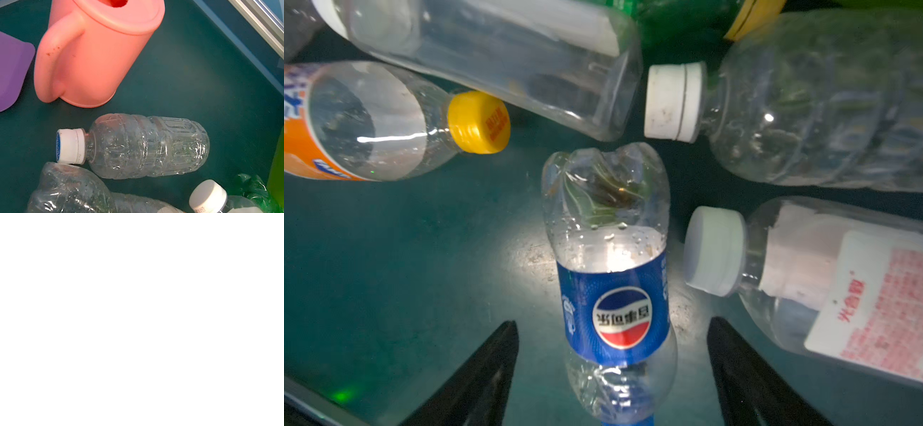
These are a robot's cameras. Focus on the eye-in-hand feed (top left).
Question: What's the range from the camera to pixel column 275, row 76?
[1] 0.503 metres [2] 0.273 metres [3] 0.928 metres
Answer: [1] 0.503 metres

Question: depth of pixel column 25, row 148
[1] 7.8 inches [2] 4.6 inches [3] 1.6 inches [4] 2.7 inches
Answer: [1] 7.8 inches

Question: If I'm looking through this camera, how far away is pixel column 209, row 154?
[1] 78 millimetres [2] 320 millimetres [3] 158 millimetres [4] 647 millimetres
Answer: [2] 320 millimetres

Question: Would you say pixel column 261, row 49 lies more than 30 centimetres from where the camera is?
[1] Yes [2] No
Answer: [1] Yes

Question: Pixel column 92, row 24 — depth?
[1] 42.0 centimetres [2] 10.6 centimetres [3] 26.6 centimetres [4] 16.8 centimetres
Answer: [4] 16.8 centimetres

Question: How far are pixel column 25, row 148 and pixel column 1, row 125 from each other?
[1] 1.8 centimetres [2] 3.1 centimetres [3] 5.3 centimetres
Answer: [2] 3.1 centimetres

